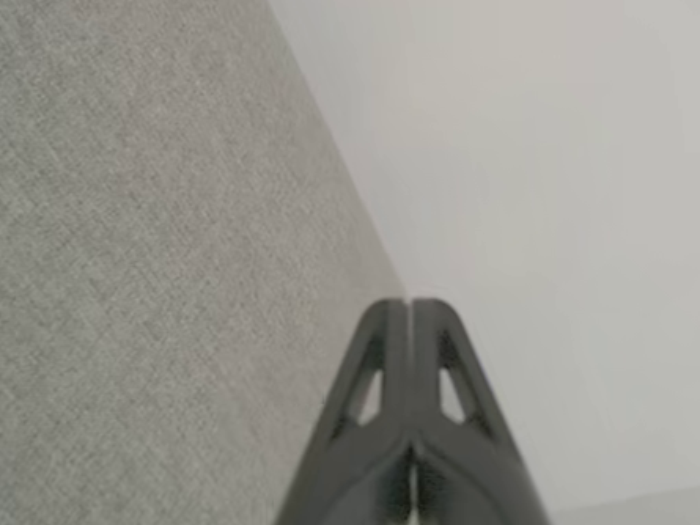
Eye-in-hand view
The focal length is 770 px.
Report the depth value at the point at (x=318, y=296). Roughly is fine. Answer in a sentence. The point at (x=318, y=296) sits 32 centimeters from the camera.
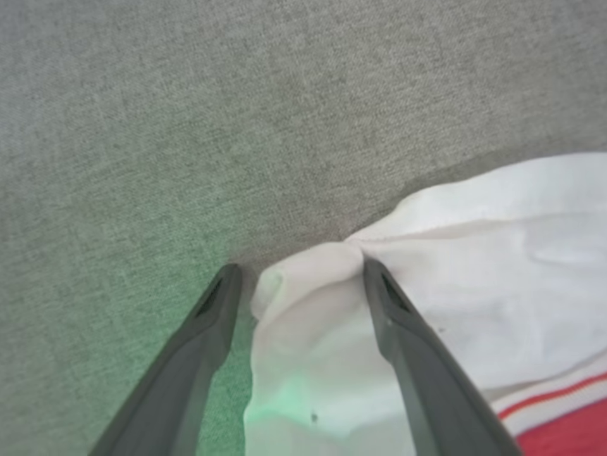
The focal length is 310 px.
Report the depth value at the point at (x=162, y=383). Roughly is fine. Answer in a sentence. The point at (x=162, y=383) sits 6 centimeters from the camera.
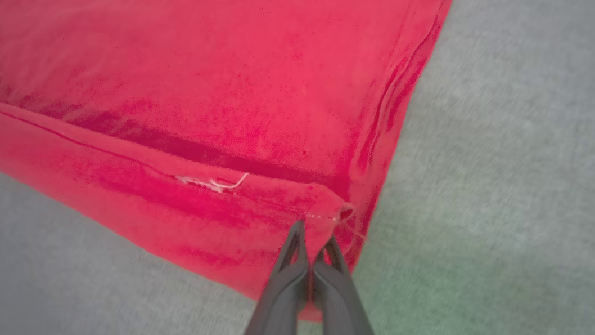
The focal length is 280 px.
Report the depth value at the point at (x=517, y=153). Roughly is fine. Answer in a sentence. The point at (x=517, y=153) sits 14 centimeters from the camera.
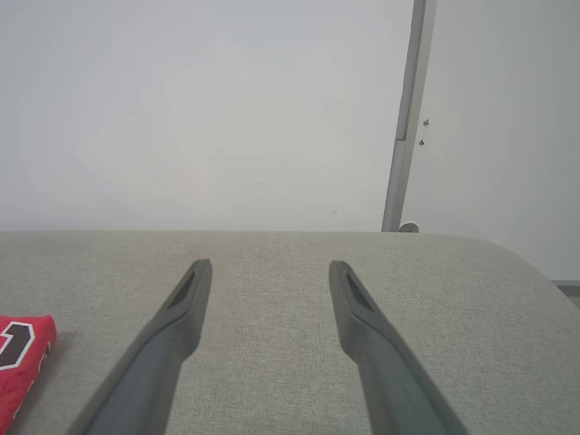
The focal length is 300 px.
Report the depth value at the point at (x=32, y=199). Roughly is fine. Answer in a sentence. The point at (x=32, y=199) sits 62 centimeters from the camera.
